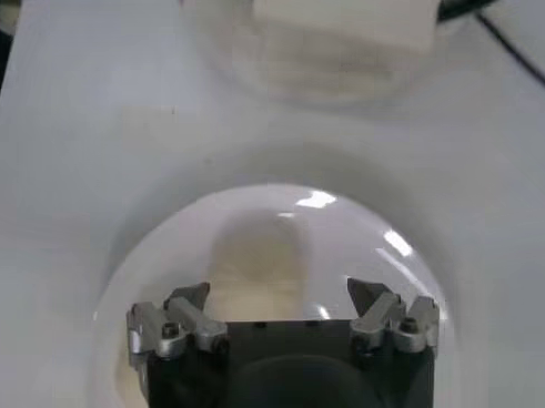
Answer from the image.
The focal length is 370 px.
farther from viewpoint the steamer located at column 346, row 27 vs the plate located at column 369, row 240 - the plate
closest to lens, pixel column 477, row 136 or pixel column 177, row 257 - pixel column 177, row 257
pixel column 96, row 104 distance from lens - 34.3 centimeters
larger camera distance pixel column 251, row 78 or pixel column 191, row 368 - pixel column 251, row 78
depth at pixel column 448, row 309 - 34.2 centimeters
